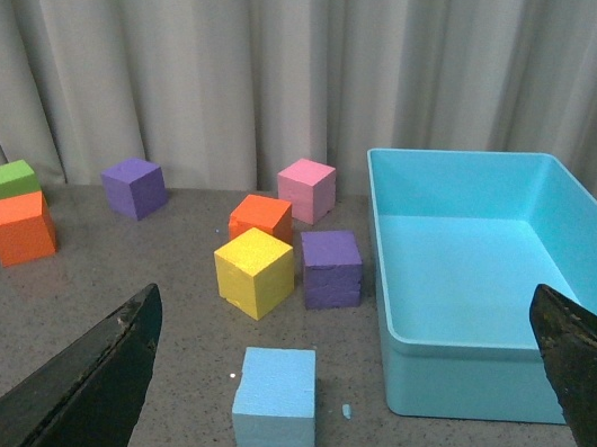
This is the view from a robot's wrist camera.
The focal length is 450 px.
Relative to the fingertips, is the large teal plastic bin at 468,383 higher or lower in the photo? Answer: lower
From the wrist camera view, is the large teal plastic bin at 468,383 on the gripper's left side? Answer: nope
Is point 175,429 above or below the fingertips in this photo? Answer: below
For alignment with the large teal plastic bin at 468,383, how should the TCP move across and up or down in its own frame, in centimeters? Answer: 11.7 centimeters to the right, then 21.9 centimeters down
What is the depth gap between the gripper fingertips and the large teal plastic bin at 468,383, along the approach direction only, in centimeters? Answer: 14.3 centimeters
